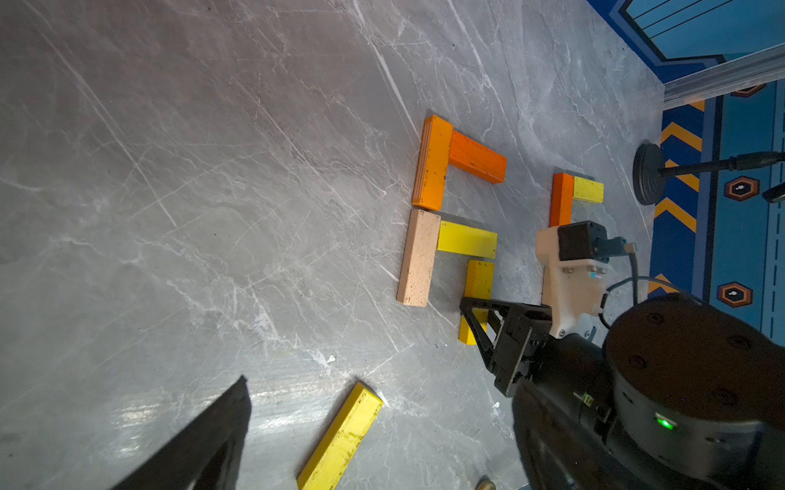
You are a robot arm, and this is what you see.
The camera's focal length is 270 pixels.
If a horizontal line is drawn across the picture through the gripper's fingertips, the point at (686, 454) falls below it.
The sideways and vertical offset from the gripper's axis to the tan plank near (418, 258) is 3 cm to the right and 5 cm down.
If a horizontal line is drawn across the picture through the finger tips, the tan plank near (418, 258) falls above it.
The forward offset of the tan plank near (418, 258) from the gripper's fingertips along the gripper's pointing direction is 17 cm.
